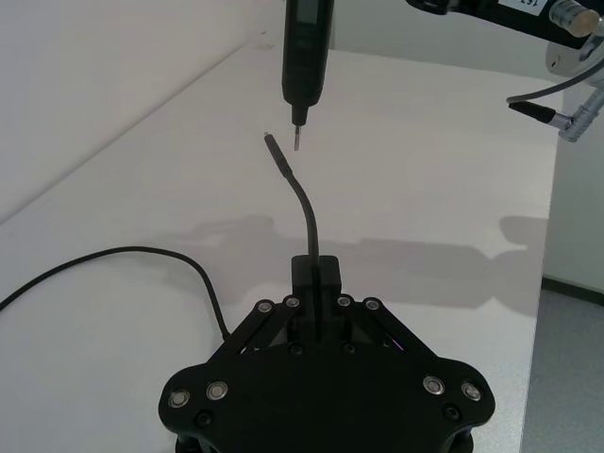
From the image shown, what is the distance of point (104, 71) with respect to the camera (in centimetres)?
45.1

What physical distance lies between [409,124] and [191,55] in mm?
364

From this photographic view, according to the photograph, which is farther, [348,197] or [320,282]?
[348,197]

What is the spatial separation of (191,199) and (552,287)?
1263mm

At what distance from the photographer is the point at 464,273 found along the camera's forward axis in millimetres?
316

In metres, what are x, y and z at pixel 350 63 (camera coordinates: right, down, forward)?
(0.086, -0.286, 0.645)

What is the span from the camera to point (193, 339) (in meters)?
0.282

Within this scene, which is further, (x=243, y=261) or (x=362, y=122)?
(x=362, y=122)

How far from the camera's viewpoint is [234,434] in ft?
0.289

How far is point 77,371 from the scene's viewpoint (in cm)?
26.7

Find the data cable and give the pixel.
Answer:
[304, 203]

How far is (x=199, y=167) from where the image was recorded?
439 millimetres

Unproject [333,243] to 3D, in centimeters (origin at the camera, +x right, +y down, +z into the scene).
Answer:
(3.0, 1.5, 34.6)

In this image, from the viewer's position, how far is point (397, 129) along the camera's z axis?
481 millimetres

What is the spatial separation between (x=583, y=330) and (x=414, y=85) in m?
1.000

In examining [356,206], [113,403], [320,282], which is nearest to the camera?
[320,282]

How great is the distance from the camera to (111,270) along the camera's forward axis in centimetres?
33.3

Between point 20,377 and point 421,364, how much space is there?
29.2cm
